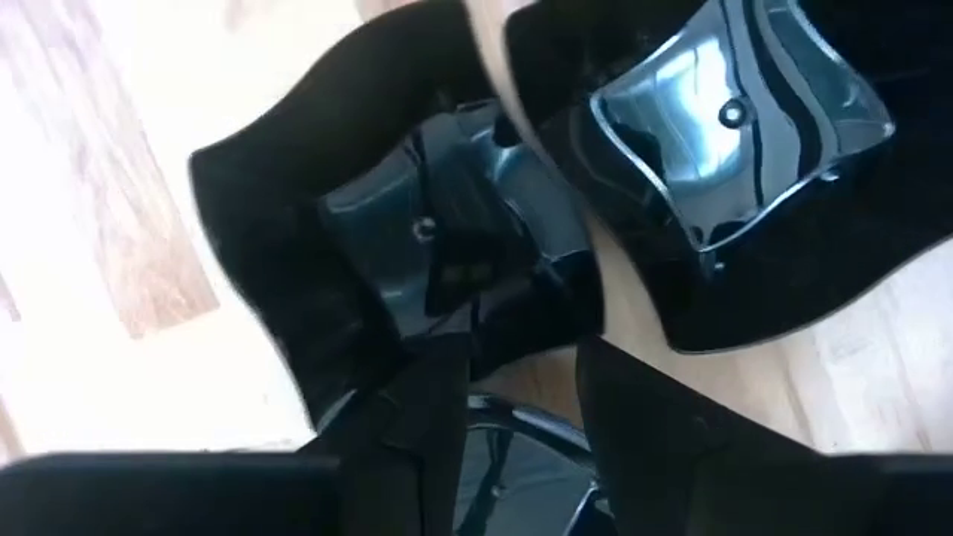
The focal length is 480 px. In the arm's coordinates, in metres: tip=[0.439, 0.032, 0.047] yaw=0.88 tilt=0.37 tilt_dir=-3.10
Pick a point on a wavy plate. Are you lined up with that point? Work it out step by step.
Wavy plate: pixel (402, 237)
Spot straight below the gripper: (536, 324)
Gap right in the picture ≈ -0.038 m
Gap up in the picture ≈ 0.026 m
Picture right, in the arm's axes = (cos(yaw), sin(yaw)) = (cos(0.88), sin(0.88)) = (0.637, 0.771)
Picture up, in the arm's axes = (-sin(yaw), cos(yaw)) = (-0.771, 0.637)
Move = gap right × picture right + gap up × picture up = -0.038 × (0.637, 0.771) + 0.026 × (-0.771, 0.637) = (-0.044, -0.013) m
New position = tip + move = (0.439, 0.032) + (-0.044, -0.013) = (0.395, 0.019) m
Length of the move = √((-0.044)² + (-0.013)²) = 0.046 m
Lined up (within 0.02 m)? 0.046 ≥ 0.02, so no
